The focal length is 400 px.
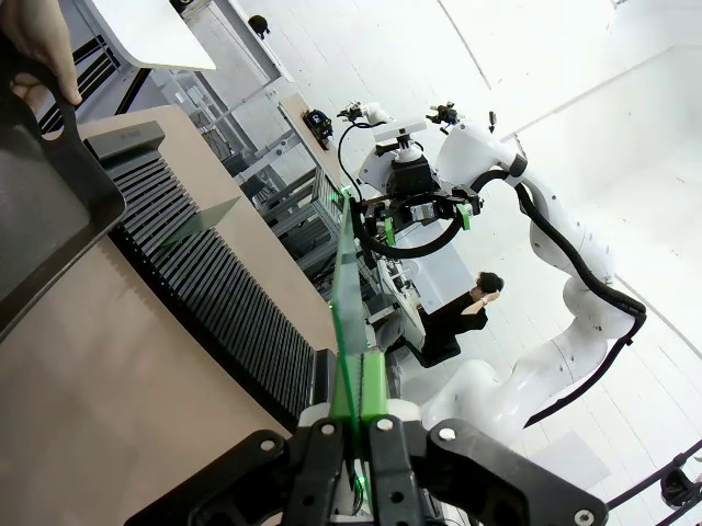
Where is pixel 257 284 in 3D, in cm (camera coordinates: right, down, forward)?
(-14.5, 2.4, 60.3)

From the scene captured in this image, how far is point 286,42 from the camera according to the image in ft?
11.461

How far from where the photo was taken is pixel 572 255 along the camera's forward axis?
62.4 cm

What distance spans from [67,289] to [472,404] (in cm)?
73.2

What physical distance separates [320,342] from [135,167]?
0.465 meters

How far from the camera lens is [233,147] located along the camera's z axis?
3.556 metres

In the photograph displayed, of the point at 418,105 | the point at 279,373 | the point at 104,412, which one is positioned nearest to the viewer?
the point at 104,412

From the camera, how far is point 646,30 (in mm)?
3062

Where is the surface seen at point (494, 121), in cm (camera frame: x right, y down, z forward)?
(100.3, -103.9, 253.9)

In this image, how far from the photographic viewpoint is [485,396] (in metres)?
0.748

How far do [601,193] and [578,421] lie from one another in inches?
114.92

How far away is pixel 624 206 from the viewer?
3.842 m

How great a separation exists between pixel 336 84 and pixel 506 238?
2745mm

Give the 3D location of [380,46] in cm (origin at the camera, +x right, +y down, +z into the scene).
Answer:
(28.9, -222.3, 354.3)

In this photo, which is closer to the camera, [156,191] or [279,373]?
[156,191]

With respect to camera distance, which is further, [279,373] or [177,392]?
[279,373]

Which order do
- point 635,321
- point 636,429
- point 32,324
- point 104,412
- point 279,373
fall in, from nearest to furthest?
1. point 32,324
2. point 104,412
3. point 279,373
4. point 635,321
5. point 636,429

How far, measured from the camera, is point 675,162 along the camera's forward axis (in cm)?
369.2

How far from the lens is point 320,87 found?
3750 millimetres

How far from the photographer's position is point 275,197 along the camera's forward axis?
8.827 feet

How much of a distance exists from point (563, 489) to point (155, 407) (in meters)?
0.343

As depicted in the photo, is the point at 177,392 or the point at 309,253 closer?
the point at 177,392

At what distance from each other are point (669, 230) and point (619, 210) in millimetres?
733
